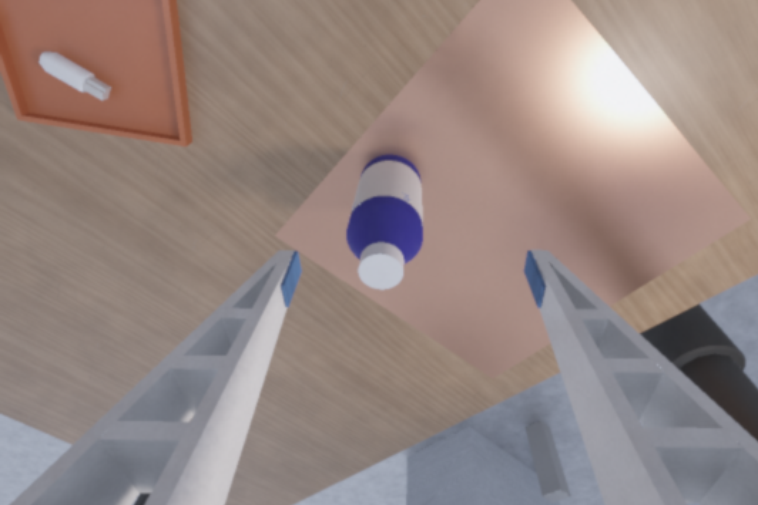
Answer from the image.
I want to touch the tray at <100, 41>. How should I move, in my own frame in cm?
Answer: 25.0 cm to the left, then 2.2 cm up, then 24.9 cm forward
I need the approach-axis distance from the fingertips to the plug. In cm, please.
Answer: 23.6 cm
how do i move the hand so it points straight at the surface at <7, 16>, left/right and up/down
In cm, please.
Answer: 31.7 cm to the left, then 4.1 cm up
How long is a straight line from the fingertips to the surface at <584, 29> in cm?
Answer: 28.5 cm
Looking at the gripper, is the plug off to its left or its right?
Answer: left
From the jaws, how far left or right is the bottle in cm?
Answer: 1.6 cm to the left
